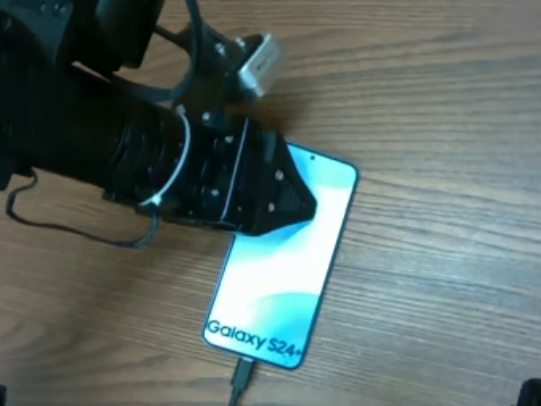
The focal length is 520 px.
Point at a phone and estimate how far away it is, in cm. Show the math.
Location: (268, 291)
Endpoints: (233, 239), (328, 270)
Span in the image = √((328 - 233)² + (270 - 239)²) = 100 px
Real span ≈ 7.8 cm
Distance from the camera = focal length · real span / span in the image = 520 · 7.8 / 100 = 40.6 cm
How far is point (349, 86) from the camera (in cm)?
41.3
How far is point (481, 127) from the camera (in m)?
0.381
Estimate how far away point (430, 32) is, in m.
0.405
